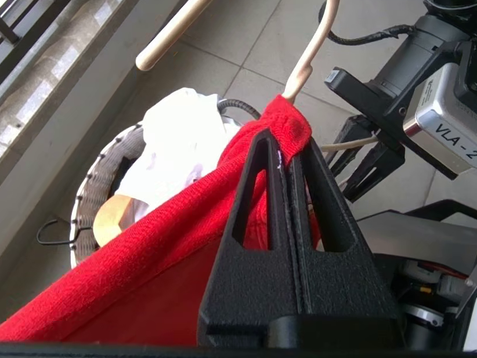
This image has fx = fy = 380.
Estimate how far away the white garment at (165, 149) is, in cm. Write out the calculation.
Physical size ≈ 20.1 cm
Edges: (121, 181), (219, 112)
Size in the image = √((219 - 121)² + (181 - 112)²) = 120 px
Depth = focal length · physical size / size in the image = 380 · 20.1 / 120 = 63.7 cm
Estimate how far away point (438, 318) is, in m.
0.674
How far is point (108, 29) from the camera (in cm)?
85.2
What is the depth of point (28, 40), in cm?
77.0
